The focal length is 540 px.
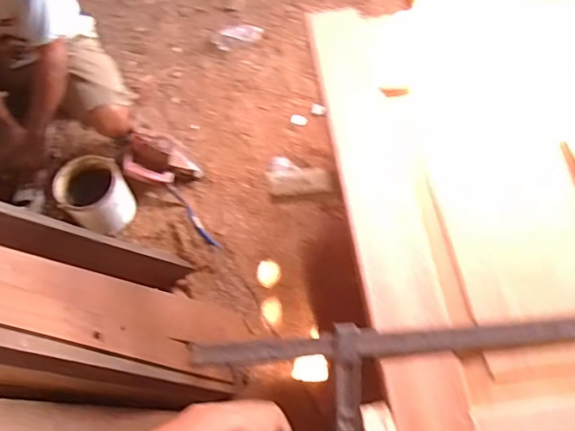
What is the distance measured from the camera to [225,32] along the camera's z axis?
6.700 feet

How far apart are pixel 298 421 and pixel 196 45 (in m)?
1.356

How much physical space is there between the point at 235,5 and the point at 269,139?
27.44 inches

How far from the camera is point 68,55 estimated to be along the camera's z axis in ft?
4.966

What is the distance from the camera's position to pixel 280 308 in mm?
1549

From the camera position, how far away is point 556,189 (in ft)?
2.739

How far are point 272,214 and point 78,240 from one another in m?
0.647

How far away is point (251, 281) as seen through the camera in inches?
62.13

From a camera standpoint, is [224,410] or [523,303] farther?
[523,303]

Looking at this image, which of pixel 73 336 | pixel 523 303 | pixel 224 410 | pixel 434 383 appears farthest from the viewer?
pixel 73 336

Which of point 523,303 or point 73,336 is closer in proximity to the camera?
point 523,303

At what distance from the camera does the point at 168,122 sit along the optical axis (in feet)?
6.138

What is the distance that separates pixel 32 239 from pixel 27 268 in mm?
180

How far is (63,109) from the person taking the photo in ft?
5.442

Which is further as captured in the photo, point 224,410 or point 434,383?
point 434,383

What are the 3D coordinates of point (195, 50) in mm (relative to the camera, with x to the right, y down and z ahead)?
(-338, -608, 1978)

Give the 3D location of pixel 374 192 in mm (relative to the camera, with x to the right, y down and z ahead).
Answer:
(132, -35, 817)

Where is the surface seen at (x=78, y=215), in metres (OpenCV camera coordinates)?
(-0.590, -0.001, 1.519)

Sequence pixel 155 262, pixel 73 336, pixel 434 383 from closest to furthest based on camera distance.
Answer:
pixel 434 383 → pixel 73 336 → pixel 155 262

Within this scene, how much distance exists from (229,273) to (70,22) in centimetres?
85.6

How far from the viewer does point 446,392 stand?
66.5 centimetres

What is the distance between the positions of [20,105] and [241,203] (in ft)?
2.611

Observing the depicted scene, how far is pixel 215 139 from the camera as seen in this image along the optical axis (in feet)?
5.910
